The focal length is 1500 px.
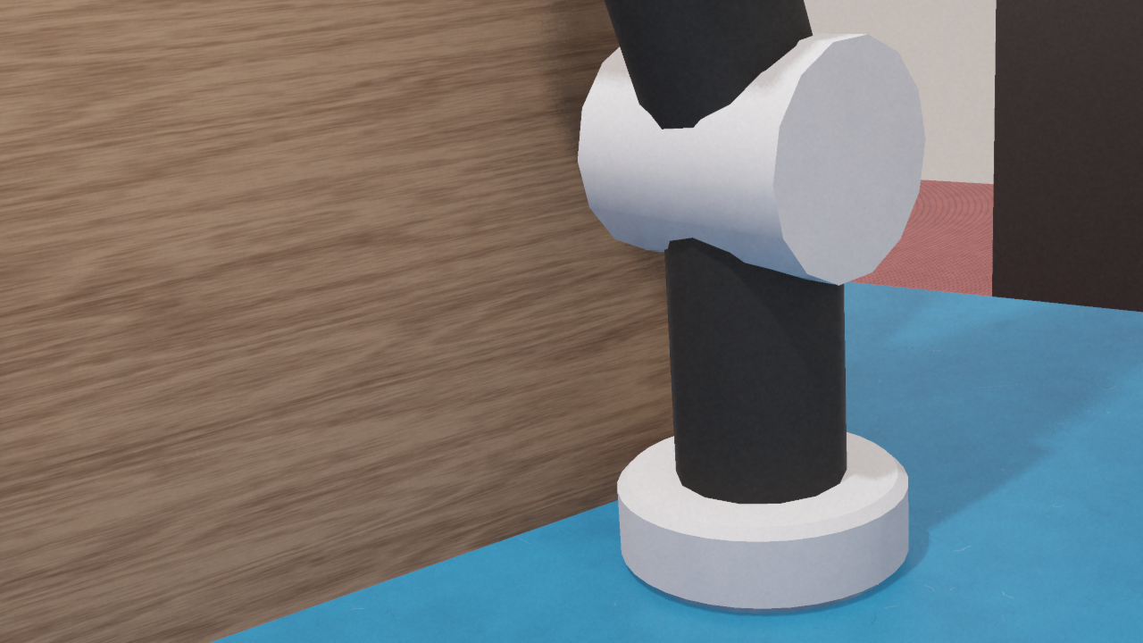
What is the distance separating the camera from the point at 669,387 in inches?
26.33

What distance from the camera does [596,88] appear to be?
56.2 cm

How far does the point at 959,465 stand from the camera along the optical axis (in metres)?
0.676

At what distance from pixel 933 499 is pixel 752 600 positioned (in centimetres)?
13.0

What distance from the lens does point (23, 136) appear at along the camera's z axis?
0.488 meters

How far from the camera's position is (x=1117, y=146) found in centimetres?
215.5

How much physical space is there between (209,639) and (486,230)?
0.190 metres

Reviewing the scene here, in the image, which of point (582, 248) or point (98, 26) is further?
point (582, 248)

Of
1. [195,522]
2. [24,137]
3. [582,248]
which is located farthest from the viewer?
[582,248]

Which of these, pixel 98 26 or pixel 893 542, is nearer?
pixel 98 26

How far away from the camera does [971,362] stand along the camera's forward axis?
31.87 inches

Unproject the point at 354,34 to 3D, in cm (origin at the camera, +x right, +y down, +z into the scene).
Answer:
(-7.9, -10.5, 54.8)

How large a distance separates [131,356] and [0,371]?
4.4cm

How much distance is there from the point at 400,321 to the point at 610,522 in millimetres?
134

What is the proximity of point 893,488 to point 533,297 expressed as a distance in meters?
0.163

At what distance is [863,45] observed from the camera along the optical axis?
0.519 metres

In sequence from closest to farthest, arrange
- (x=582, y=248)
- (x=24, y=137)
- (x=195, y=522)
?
(x=24, y=137)
(x=195, y=522)
(x=582, y=248)

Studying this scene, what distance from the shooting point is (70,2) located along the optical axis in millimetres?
488

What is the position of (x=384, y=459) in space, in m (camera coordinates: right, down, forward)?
(-0.074, 0.054, 0.592)

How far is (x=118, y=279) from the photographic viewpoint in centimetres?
51.6

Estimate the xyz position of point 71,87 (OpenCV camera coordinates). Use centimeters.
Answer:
(-16.5, -7.7, 49.4)

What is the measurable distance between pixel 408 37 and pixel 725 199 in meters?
0.138
